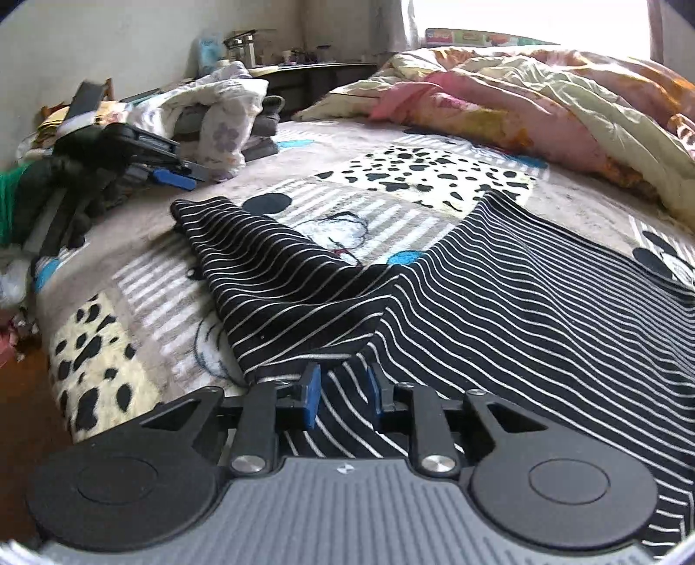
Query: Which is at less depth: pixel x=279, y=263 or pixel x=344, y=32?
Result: pixel x=279, y=263
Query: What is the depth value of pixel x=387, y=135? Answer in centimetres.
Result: 68.0
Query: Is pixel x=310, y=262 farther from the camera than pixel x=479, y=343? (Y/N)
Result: Y
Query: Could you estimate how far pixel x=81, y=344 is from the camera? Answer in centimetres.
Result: 22.2
